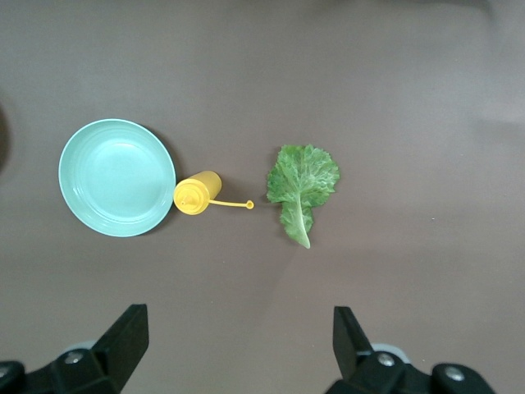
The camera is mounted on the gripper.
Input: Drawing a vertical divider line midway between the yellow squeeze bottle near (x=198, y=190) and the lettuce leaf, which side of it is the lettuce leaf on, left or right?
Options: right | left
Output: right
Input: Which direction should a lid resting on the yellow squeeze bottle near (x=198, y=190) be shifted in the image to cover the lettuce leaf instead, right or left?
Options: left | right
Output: right
